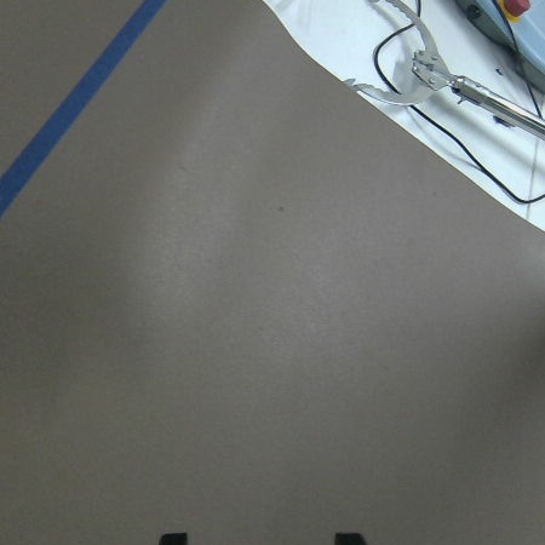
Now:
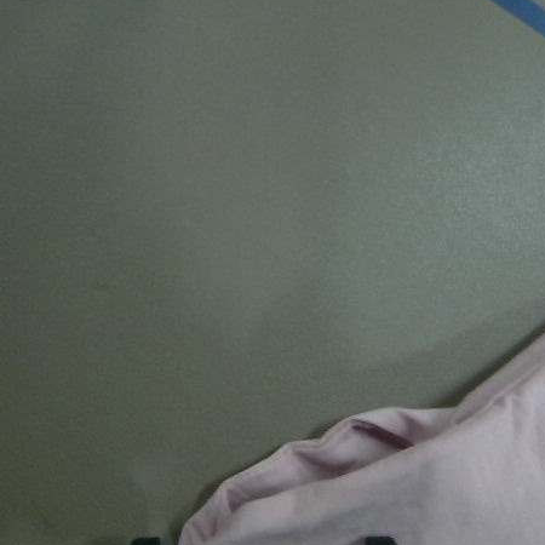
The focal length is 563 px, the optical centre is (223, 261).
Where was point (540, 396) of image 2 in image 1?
out of view
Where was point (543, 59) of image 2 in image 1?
out of view
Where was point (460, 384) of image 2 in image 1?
out of view
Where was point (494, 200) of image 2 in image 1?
out of view
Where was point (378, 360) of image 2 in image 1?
out of view
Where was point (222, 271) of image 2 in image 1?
out of view
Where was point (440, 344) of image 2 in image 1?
out of view
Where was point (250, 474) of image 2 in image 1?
out of view
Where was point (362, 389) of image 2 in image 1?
out of view
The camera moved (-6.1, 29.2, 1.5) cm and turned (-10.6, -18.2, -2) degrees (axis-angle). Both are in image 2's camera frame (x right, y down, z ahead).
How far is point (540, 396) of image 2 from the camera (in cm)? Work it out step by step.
Match in image 1: out of view, so can't triangulate
Depth by eye ≈ 17.6 cm
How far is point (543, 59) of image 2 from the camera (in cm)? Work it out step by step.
Match in image 1: out of view, so can't triangulate
Depth by eye ≈ 20.0 cm
